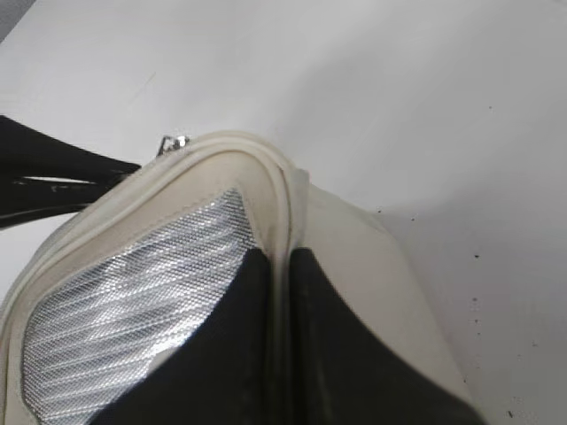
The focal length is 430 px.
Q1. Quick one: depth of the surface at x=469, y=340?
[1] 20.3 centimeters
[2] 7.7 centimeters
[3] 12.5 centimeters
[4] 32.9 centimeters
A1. 1

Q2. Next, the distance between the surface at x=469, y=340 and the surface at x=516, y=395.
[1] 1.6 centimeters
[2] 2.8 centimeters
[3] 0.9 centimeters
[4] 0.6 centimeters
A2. 2

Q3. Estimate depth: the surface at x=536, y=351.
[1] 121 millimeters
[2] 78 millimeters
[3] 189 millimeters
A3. 3

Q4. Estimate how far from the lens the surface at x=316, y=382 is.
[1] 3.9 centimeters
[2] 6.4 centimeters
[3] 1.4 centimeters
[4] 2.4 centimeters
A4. 2

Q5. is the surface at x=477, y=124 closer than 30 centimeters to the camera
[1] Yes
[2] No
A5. 1

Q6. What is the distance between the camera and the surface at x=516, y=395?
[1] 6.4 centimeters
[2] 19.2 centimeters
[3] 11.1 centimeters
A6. 2

